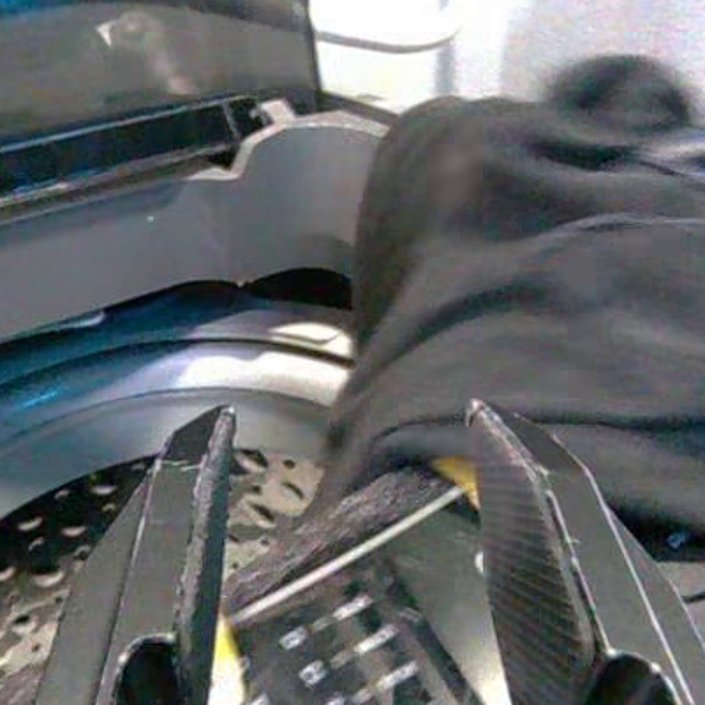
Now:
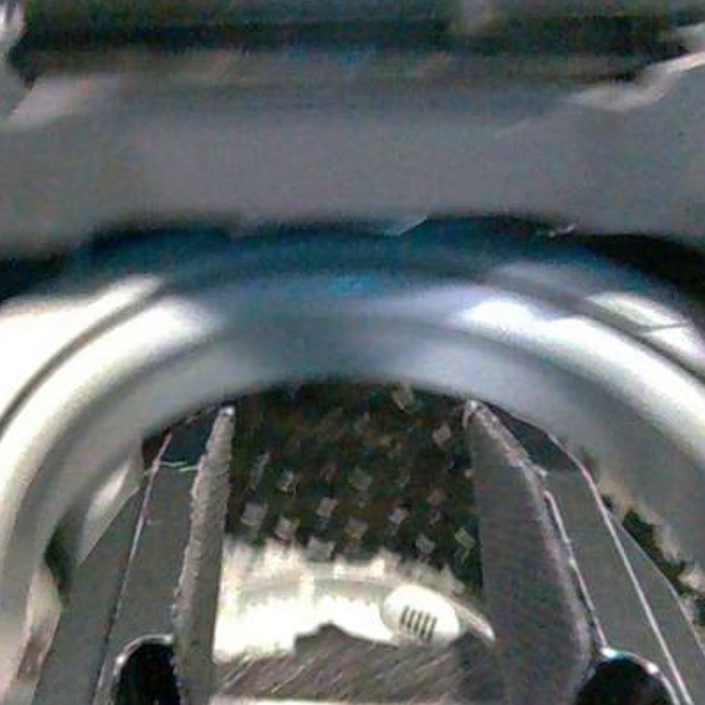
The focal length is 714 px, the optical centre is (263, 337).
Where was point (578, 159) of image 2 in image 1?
[215, 225]
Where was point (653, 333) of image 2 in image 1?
[328, 345]
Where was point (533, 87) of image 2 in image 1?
[156, 178]
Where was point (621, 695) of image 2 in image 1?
on the gripper
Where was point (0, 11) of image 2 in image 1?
out of view
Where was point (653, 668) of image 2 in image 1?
on the gripper
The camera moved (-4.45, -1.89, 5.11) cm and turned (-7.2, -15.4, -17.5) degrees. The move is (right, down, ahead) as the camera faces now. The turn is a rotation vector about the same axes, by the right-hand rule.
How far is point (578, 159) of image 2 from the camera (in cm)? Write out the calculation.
Same point in image 1: (215, 225)
Lens distortion: small
Corrected for the turn = (215, 225) rotated by (7.2, 15.4, 17.5) degrees = (460, 148)
Shift in x = 460 - 578 = -118 px
Pixels from centre = 460 - 263 = 197 px
Depth = (focal length * move right - pixels from centre * move ahead) / shift = (714 * (-4.45) - 197 * 5.11) / (-118) = (-3177.3 - 1006.67) / (-118) = -4183.97 / (-118) = 35.5 cm
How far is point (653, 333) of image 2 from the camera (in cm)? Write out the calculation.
Same point in image 1: (328, 345)
Lens distortion: small
Corrected for the turn = (328, 345) rotated by (7.2, 15.4, 17.5) degrees = (538, 305)
Shift in x = 538 - 653 = -115 px
Pixels from centre = 538 - 263 = 275 px
Depth = (focal length * move right - pixels from centre * move ahead) / shift = (714 * (-4.45) - 275 * 5.11) / (-115) = (-3177.3 - 1405.25) / (-115) = -4582.55 / (-115) = 39.8 cm
